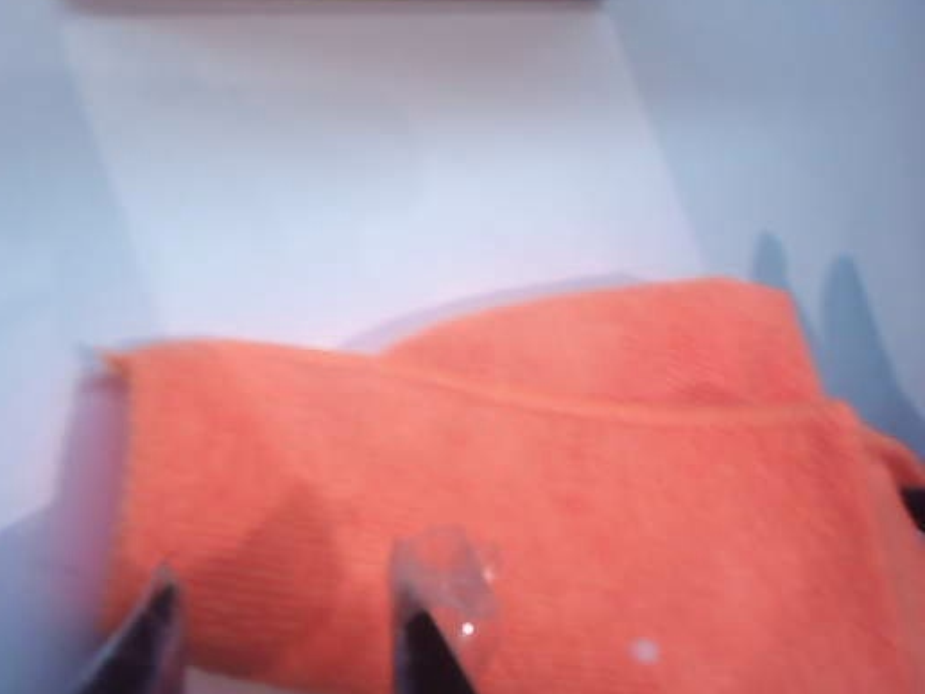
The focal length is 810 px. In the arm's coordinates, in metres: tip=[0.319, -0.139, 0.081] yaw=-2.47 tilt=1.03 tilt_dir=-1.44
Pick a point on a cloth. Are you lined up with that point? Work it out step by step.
Cloth: pixel (531, 470)
Where the gripper would land, going straight down: (116, 601)
Offset right in the image ≈ 0.072 m
Offset up in the image ≈ 0.025 m
Image right, in the arm's axes = (cos(yaw), sin(yaw)) = (cos(-2.47), sin(-2.47)) = (-0.783, -0.622)
Image up, in the arm's axes = (-sin(yaw), cos(yaw)) = (0.622, -0.783)
Move = offset right · image right + offset up · image up = 0.072 · (-0.783, -0.622) + 0.025 · (0.622, -0.783) = (-0.041, -0.064) m
Target = tip + move = (0.319, -0.139) + (-0.041, -0.064) = (0.278, -0.203) m
Length of the move = √((-0.041)² + (-0.064)²) = 0.076 m
Lined up (within 0.02 m)? 0.076 ≥ 0.02, so no
